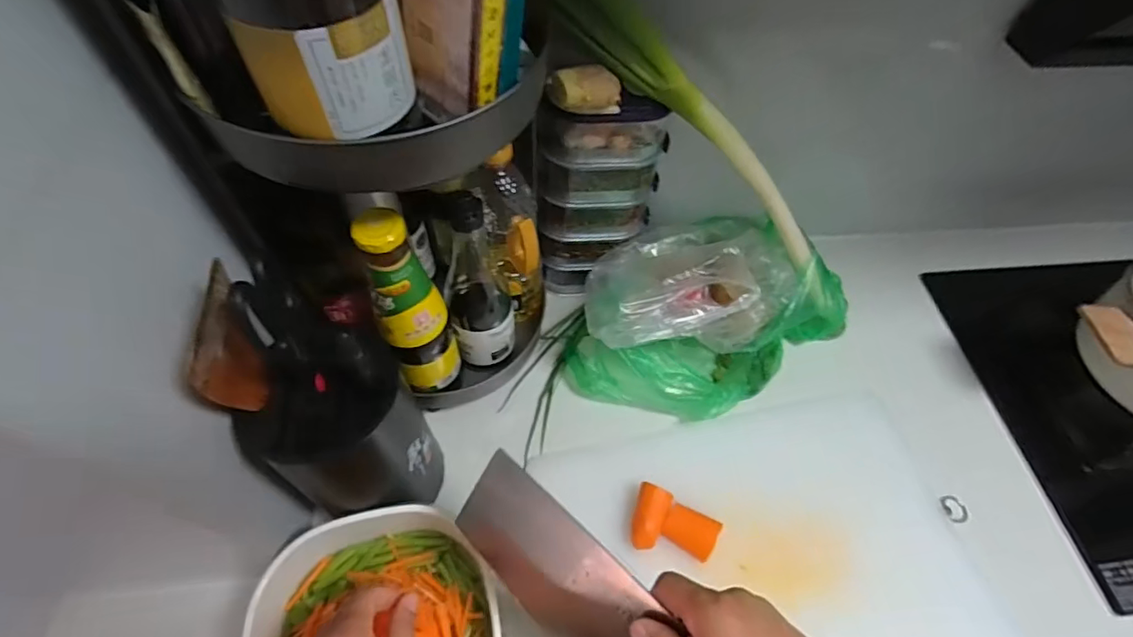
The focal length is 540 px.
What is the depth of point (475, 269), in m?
0.51
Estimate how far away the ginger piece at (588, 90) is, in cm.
49.7
